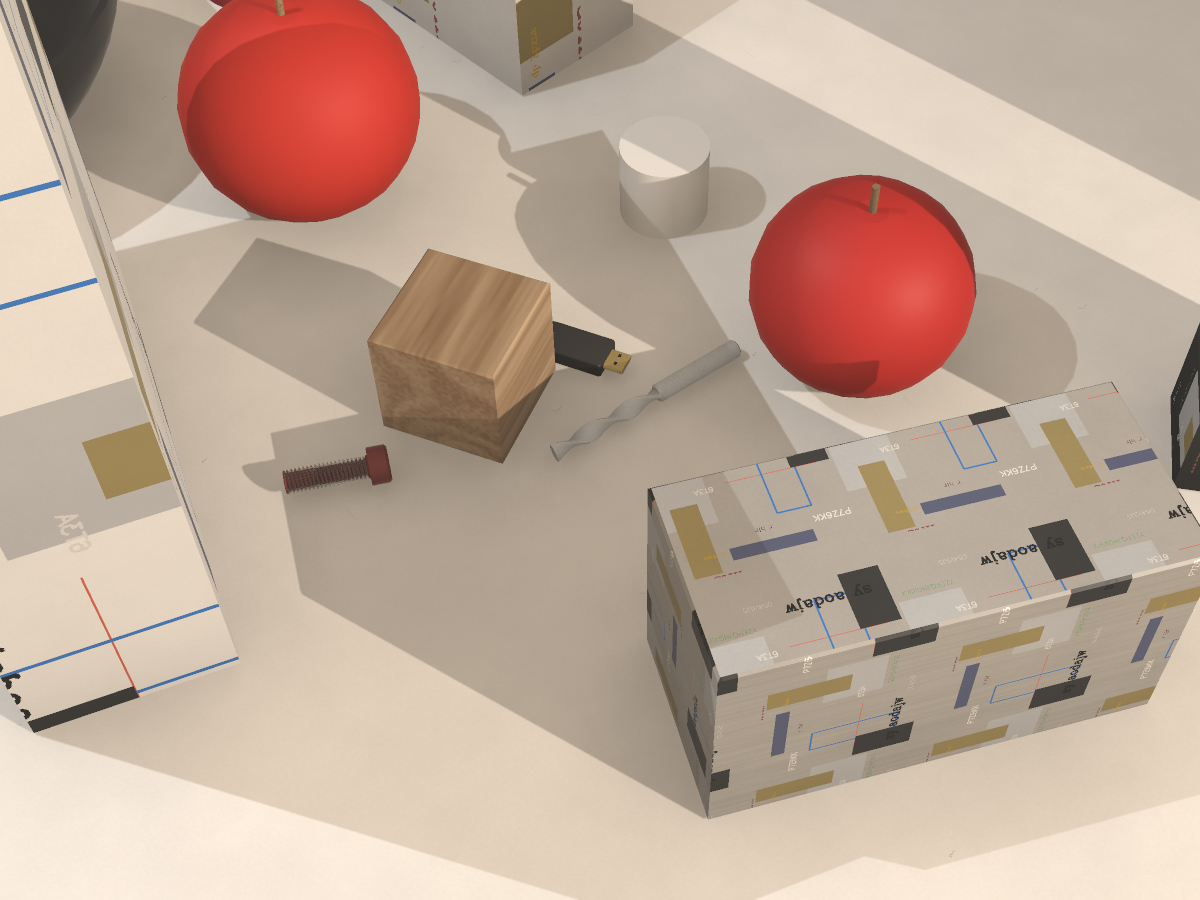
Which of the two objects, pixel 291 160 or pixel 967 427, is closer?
pixel 967 427

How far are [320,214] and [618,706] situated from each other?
0.211m

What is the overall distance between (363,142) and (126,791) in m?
0.226

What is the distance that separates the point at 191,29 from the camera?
67.0 cm

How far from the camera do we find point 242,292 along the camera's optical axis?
579 mm

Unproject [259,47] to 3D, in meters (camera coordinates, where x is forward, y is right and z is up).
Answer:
(0.543, -0.112, 0.133)

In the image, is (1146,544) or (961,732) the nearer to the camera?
(1146,544)

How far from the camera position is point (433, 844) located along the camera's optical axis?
44.9 cm

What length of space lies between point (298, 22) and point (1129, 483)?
1.007 feet

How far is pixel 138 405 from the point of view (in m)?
0.390

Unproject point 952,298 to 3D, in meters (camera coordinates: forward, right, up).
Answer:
(0.503, 0.108, 0.046)

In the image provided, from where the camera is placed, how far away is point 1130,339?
0.557 m

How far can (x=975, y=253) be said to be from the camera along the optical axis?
0.583 meters

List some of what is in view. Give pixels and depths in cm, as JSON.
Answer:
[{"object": "bolt", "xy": [343, 471], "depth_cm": 51.7}, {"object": "box", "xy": [915, 594], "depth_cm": 40.5}]

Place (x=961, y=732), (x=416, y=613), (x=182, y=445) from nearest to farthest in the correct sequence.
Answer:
1. (x=961, y=732)
2. (x=416, y=613)
3. (x=182, y=445)

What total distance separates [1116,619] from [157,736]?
0.267 meters

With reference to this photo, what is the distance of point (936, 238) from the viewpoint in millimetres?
502

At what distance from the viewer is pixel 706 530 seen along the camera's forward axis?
0.419m
